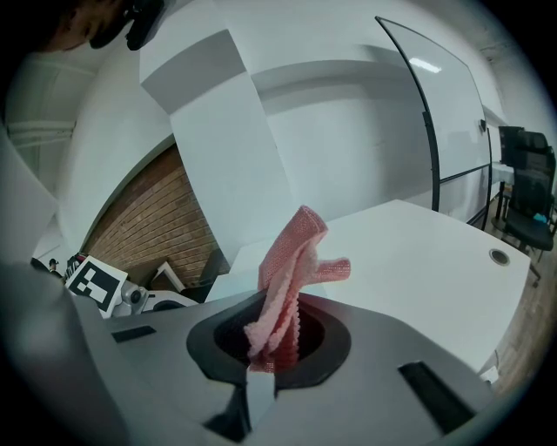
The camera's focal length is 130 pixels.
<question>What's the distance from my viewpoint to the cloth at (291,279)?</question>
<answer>3.7 in</answer>
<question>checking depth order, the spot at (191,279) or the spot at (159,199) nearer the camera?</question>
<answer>the spot at (159,199)</answer>
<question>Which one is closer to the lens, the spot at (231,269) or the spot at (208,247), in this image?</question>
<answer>the spot at (231,269)</answer>
